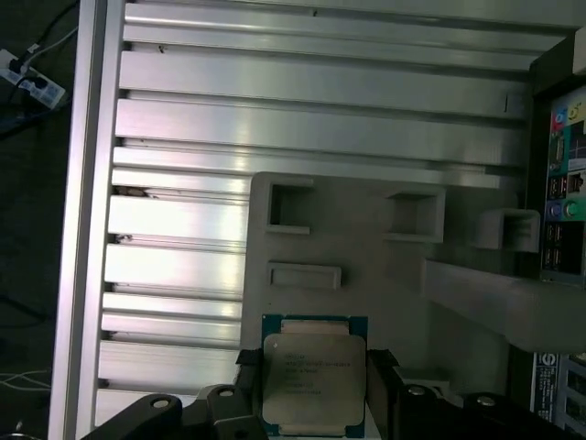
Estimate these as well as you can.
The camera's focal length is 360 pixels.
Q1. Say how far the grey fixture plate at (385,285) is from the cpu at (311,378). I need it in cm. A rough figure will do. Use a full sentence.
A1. In the real scene, the grey fixture plate at (385,285) and the cpu at (311,378) are separated by 16 centimeters, point to point.

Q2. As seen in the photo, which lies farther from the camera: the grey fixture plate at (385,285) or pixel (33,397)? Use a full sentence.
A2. For the grey fixture plate at (385,285) versus pixel (33,397), the deeper object is pixel (33,397).

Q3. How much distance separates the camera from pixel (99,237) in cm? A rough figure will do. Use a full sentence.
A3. Along the camera's viewing axis, pixel (99,237) is 29 centimeters out.

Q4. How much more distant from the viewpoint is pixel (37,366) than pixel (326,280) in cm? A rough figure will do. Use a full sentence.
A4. The depth of pixel (37,366) exceeds that of pixel (326,280) by 82 centimeters.

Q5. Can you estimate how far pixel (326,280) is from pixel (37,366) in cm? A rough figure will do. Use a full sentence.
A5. Pixel (37,366) and pixel (326,280) sit about 122 centimeters from each other.

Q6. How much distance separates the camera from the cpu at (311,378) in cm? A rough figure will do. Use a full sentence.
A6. The camera is separated from the cpu at (311,378) by 15 centimeters.

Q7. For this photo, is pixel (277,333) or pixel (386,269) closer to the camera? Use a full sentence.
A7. Between pixel (277,333) and pixel (386,269), the lens is nearest to pixel (277,333).

